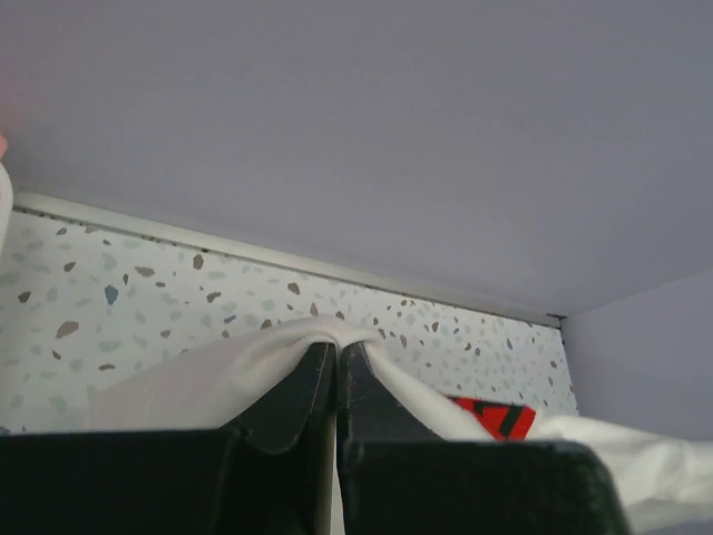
Which one is more distant from the lens: pixel (x=172, y=234) or pixel (x=290, y=409)?
a) pixel (x=290, y=409)
b) pixel (x=172, y=234)
b
Estimate the distance that separates pixel (x=256, y=282) and pixel (x=290, y=409).
a) 14.7 centimetres
b) 27.0 centimetres
c) 49.5 centimetres
d) 8.0 centimetres
c
Out of pixel (x=575, y=227) and pixel (x=101, y=107), which one is the farther away?
a) pixel (x=575, y=227)
b) pixel (x=101, y=107)
a
